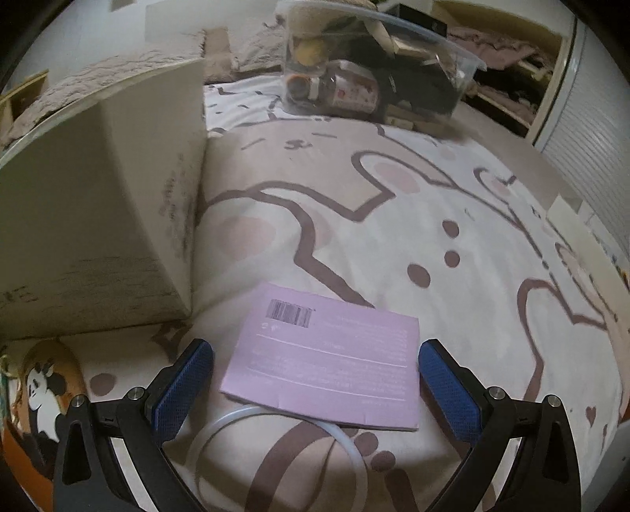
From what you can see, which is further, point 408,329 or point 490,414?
point 408,329

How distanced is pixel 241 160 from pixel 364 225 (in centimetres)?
14.7

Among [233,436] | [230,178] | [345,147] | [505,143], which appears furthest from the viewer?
[505,143]

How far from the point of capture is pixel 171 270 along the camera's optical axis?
98 mm

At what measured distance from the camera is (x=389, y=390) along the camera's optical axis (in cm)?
10.7

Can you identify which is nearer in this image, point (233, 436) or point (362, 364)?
point (233, 436)

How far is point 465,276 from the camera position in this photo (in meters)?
0.163

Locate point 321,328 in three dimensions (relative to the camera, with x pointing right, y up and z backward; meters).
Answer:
(0.002, -0.030, -0.125)

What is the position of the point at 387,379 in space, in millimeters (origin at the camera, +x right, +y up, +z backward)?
(36, -55, -111)

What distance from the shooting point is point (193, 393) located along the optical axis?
8.3cm

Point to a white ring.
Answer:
[275,452]

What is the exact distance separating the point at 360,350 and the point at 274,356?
4.4 cm

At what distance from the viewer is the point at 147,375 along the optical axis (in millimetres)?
94

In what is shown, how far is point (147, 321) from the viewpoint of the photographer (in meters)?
0.108

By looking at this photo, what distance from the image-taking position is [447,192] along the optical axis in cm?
24.0

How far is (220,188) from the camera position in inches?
7.52

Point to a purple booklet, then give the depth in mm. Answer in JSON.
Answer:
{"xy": [326, 358], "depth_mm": 115}

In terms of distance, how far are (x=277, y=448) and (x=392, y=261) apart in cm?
13.5

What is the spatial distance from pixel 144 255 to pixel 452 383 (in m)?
0.129
